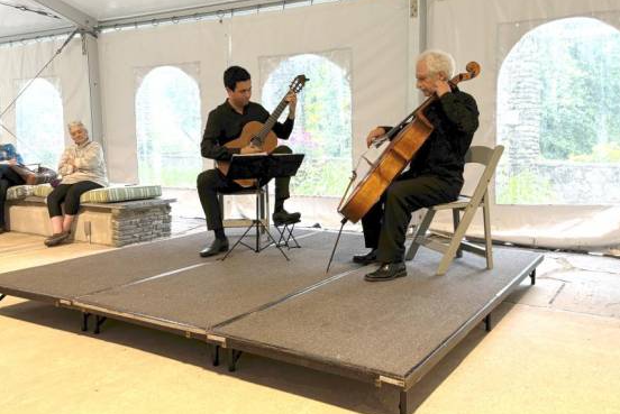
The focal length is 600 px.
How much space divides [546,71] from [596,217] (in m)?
1.20

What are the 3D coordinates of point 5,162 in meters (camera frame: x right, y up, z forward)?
(-3.03, 0.45, 5.95)

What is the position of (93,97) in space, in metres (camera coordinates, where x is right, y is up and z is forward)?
(-2.55, 1.30, 7.08)

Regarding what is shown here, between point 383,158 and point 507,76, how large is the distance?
2260 mm

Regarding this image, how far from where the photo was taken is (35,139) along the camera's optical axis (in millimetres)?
7788

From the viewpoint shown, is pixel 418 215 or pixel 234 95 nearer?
pixel 234 95

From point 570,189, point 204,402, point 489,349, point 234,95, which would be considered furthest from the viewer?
point 570,189

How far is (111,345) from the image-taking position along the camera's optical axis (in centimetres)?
283

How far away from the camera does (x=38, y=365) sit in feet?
8.48

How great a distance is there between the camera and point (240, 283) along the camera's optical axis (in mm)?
3179

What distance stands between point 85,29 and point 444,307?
232 inches

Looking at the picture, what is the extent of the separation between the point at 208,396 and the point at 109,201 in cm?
337

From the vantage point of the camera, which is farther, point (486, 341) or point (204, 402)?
point (486, 341)

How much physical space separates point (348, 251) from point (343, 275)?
64 centimetres

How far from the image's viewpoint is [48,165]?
25.6ft

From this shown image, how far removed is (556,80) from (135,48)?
14.9 feet

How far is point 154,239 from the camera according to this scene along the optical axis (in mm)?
5508

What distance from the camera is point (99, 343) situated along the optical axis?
2848 millimetres

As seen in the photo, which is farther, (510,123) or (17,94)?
(17,94)

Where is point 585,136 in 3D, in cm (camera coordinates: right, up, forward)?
(212, 54, 463)

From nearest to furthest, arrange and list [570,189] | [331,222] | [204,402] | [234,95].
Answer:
[204,402], [234,95], [570,189], [331,222]

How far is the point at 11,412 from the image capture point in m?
2.15

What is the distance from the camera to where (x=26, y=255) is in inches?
192
